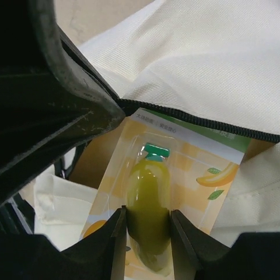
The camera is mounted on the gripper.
Estimate how far from the lens the yellow packet at (190, 168) is. Measure in mm. A rough figure will do. Answer: 155
Should the TCP slide left or right to align with the yellow packet at (190, 168)? Answer: right
